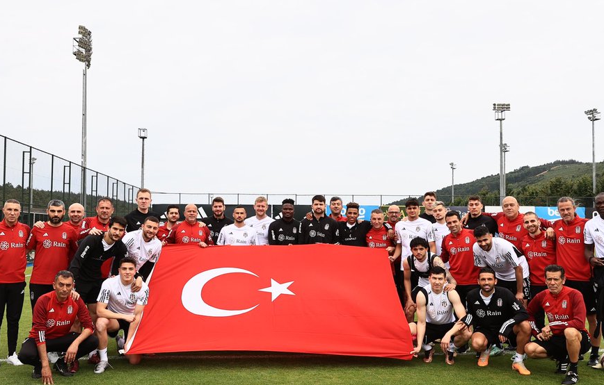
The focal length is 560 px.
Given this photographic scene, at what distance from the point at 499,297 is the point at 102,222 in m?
5.14

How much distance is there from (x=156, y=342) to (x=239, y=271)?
131cm

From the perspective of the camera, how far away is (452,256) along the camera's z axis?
690cm

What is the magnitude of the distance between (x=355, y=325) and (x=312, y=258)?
3.77 feet

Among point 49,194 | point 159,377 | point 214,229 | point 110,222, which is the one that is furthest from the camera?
point 49,194

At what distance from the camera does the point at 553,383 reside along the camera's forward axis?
5.38 metres

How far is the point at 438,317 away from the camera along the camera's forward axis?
255 inches

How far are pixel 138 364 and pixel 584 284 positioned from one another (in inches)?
196

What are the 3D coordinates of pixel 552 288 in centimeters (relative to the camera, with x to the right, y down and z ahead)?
(260, 100, 578)

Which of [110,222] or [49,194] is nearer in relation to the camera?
[110,222]

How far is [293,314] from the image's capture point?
20.7ft

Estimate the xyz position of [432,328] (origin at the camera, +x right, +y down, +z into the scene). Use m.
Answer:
(1.51, 1.57, 6.50)

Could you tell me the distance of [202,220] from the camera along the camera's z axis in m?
9.12

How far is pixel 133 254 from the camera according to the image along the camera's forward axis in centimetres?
715

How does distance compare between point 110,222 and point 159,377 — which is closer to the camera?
point 159,377

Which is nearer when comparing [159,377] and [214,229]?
[159,377]

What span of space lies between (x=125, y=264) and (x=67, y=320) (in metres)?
0.79

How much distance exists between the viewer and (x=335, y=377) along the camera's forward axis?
221 inches

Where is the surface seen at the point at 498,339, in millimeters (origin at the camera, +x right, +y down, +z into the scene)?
(2179, 1630, 6207)

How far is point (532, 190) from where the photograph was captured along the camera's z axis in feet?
252

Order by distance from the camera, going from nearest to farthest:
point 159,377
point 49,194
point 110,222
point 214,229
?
1. point 159,377
2. point 110,222
3. point 214,229
4. point 49,194

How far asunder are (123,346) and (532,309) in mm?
4729

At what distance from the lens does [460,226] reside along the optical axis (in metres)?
6.83
